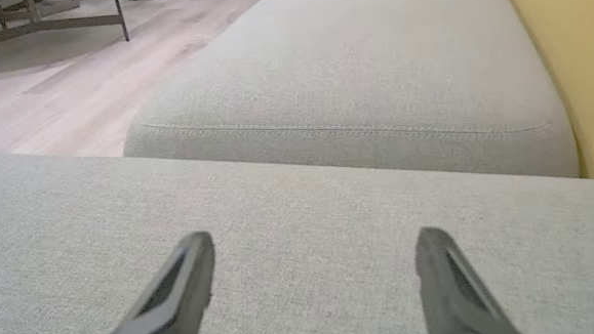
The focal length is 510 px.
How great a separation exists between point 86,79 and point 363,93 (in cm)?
160.5

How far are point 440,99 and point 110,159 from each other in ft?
1.200

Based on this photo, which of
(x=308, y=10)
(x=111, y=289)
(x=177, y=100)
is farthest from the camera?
(x=308, y=10)

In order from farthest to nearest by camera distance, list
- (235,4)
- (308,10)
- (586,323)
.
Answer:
(235,4) > (308,10) > (586,323)

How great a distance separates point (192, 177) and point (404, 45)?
0.404 metres

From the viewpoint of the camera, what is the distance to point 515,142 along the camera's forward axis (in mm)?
549

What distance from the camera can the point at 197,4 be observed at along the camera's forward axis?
2.960 meters

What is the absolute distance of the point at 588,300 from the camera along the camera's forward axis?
255mm

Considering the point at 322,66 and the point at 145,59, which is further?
the point at 145,59

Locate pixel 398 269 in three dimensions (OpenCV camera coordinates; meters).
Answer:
(0.059, 0.060, 0.289)

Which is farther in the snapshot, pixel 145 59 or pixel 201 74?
pixel 145 59

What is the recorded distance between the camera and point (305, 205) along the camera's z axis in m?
0.367

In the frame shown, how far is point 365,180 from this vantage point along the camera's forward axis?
1.314 feet

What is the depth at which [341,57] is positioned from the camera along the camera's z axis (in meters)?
0.690

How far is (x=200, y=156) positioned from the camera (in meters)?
0.620

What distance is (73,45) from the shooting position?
7.879 ft

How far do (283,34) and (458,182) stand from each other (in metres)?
0.505

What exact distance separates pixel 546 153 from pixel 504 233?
0.283 meters

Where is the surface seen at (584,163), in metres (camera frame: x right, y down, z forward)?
(0.336, -0.004, 0.582)

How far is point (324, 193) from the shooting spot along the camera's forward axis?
382mm

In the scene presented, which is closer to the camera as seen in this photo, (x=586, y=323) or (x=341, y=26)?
(x=586, y=323)

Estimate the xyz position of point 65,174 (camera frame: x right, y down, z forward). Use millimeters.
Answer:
(-212, 7, 465)

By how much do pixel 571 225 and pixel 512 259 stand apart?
0.061 meters
